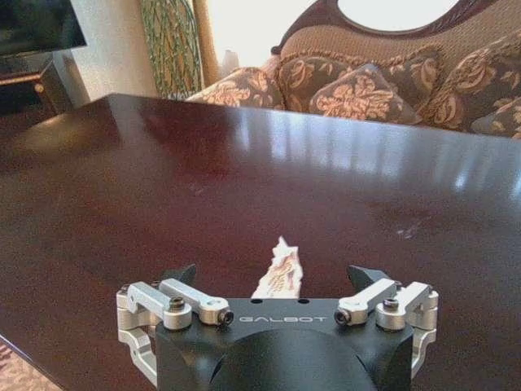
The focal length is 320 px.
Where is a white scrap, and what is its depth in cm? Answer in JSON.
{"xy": [279, 273], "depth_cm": 25.7}
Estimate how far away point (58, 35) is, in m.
1.868
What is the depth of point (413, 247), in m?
0.270
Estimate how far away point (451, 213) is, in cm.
29.8
